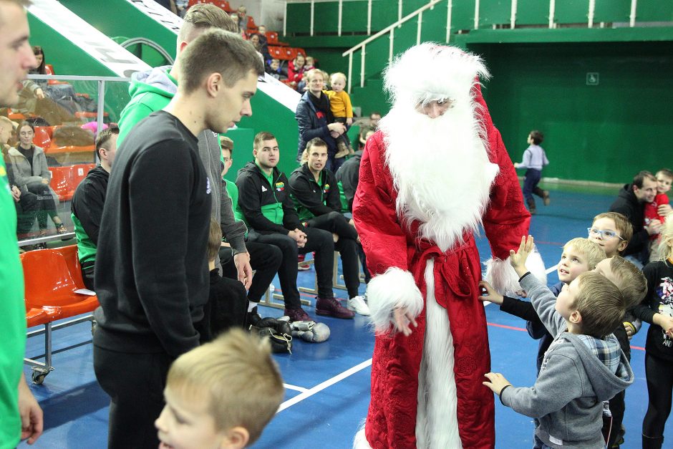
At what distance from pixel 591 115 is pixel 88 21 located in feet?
31.1

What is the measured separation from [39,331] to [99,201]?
0.89m

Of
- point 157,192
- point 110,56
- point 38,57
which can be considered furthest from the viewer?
point 110,56

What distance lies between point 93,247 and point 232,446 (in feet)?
9.86

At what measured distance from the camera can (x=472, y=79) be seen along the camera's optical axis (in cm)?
262

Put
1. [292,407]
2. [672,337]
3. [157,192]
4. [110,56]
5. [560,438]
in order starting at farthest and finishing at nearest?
1. [110,56]
2. [292,407]
3. [672,337]
4. [560,438]
5. [157,192]

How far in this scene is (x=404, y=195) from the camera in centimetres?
254

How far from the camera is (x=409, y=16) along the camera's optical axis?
45.7 feet

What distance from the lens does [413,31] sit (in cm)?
1391

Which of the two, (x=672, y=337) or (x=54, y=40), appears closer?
(x=672, y=337)

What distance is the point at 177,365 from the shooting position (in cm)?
138

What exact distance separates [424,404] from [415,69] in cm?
125

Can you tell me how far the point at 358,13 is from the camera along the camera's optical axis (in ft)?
50.9

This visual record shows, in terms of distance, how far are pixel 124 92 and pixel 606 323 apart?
4.07 metres

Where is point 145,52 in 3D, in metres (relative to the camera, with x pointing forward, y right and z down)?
(10.99, -3.02, -2.72)

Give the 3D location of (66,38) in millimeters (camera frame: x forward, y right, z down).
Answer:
(8664, -3367, -2325)

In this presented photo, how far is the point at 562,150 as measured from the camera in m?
14.1

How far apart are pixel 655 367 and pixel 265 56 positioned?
11.6m

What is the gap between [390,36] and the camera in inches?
554

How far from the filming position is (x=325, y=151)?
5.75 m

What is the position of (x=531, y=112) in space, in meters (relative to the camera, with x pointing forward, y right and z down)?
(14.34, 4.03, -2.31)

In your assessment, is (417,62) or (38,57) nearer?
(417,62)

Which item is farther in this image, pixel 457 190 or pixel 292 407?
pixel 292 407
